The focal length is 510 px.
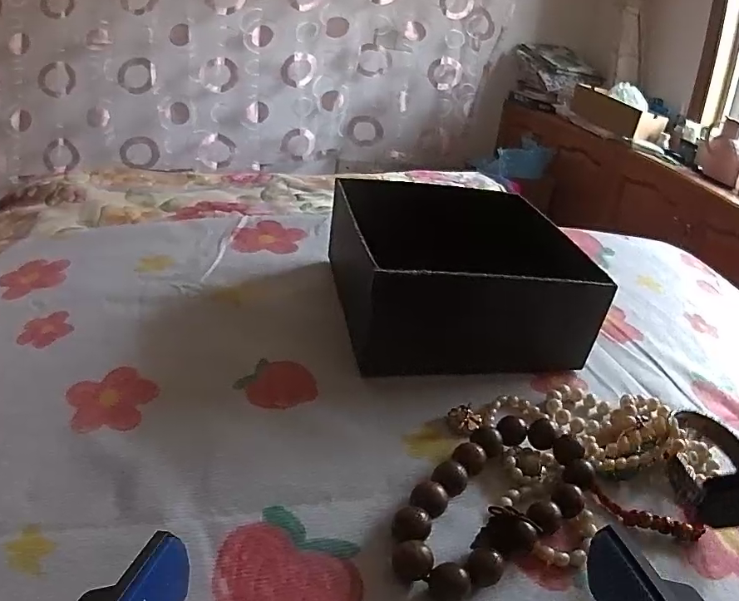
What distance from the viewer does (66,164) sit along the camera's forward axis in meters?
1.763

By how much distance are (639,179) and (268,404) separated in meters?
1.719

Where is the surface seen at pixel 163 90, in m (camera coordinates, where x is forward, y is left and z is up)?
(1.771, 0.794, 0.848)

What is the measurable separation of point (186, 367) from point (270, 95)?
1936 mm

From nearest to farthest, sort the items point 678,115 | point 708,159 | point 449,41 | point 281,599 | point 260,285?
1. point 281,599
2. point 260,285
3. point 708,159
4. point 678,115
5. point 449,41

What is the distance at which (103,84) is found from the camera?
166.8 cm

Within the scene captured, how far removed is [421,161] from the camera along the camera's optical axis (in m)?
2.250

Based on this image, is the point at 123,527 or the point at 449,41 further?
the point at 449,41

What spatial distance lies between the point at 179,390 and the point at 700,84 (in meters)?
2.216

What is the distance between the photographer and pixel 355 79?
2.000m

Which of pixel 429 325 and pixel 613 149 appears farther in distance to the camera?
pixel 613 149

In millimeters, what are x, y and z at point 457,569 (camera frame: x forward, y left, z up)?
(143, -28, -84)

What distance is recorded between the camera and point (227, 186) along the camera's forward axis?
1291 millimetres

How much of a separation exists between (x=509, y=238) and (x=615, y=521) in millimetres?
211

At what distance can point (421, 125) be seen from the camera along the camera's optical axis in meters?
2.165

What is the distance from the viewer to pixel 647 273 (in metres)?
0.422

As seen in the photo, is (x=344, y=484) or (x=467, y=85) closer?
(x=344, y=484)

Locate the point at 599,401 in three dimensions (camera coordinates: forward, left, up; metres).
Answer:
(0.244, -0.120, -0.050)

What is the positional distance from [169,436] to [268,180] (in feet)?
4.065

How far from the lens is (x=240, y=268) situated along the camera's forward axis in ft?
1.050

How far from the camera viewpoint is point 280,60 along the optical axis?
6.145 feet

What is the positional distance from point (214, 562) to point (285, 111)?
2.056 metres

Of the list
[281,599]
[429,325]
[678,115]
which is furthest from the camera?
[678,115]
